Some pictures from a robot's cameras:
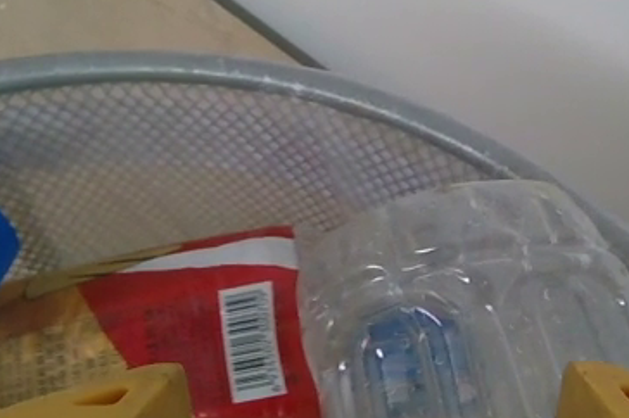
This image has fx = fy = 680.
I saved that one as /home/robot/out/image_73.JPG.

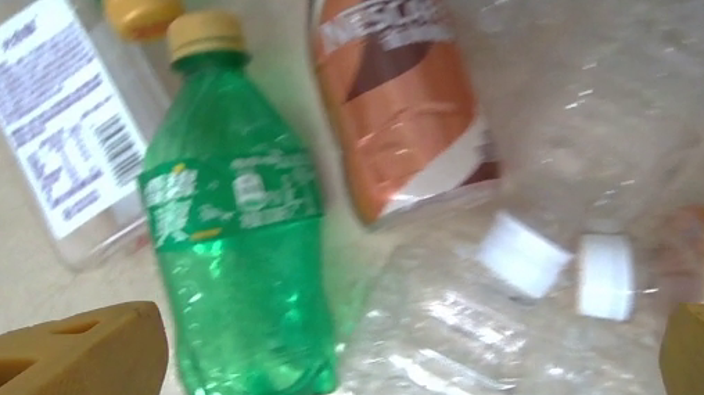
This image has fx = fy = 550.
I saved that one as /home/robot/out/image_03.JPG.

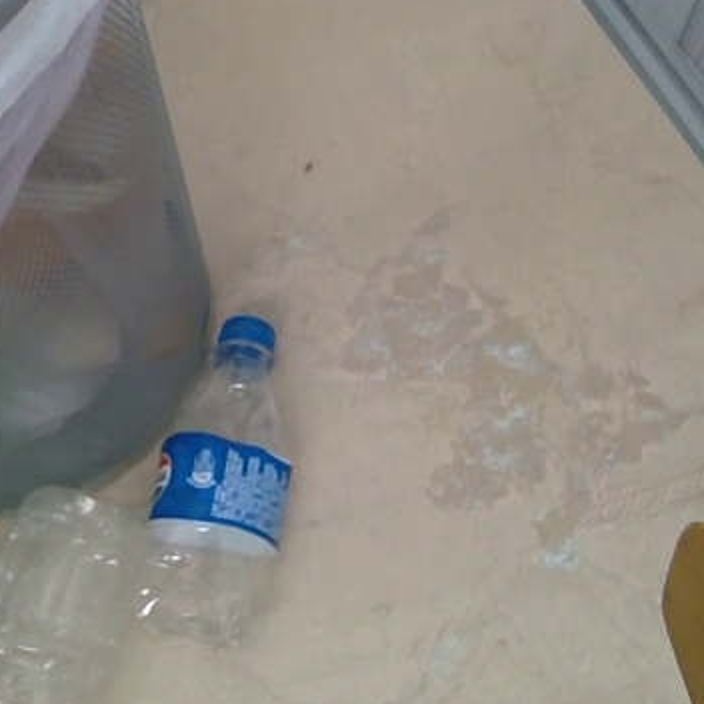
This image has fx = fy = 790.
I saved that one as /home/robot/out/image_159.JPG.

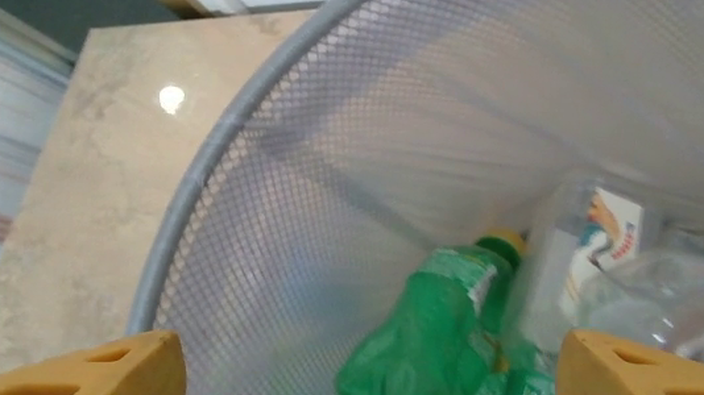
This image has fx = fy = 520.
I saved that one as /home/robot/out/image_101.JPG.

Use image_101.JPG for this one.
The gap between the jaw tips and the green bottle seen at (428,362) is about 0.130 m.
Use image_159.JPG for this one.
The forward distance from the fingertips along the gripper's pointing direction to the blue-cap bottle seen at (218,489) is 0.202 m.
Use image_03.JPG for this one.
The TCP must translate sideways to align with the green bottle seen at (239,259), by 0.064 m left.
